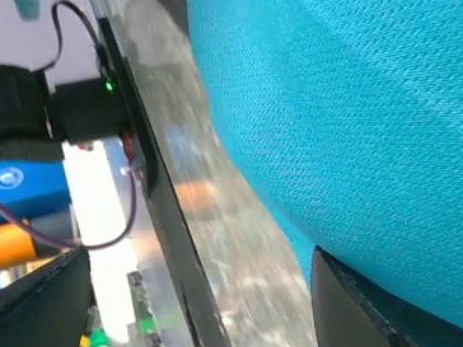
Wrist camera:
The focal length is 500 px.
the teal cloth at column 403, row 54 sideways correction	right: 42mm
